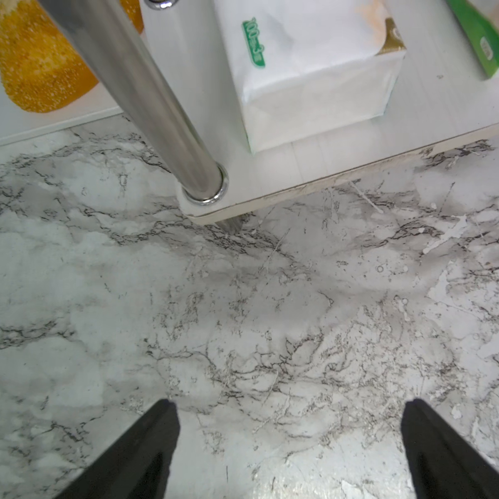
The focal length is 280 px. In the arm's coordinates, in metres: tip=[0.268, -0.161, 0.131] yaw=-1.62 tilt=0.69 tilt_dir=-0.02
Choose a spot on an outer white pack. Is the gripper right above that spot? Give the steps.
Outer white pack: pixel (315, 56)
Spot straight below the gripper: (288, 360)
Gap right in the image ≈ 0.016 m
Gap up in the image ≈ 0.141 m
Image right, in the arm's axes = (cos(yaw), sin(yaw)) = (cos(-1.62), sin(-1.62)) = (-0.049, -0.999)
Image up, in the arm's axes = (-sin(yaw), cos(yaw)) = (0.999, -0.049)
Move = gap right · image right + gap up · image up = 0.016 · (-0.049, -0.999) + 0.141 · (0.999, -0.049) = (0.140, -0.023) m
Goal = tip + move = (0.268, -0.161) + (0.140, -0.023) = (0.408, -0.184) m
Length of the move = √(0.140² + (-0.023)²) = 0.142 m
Lined up (within 0.02 m)? 0.142 ≥ 0.02, so no
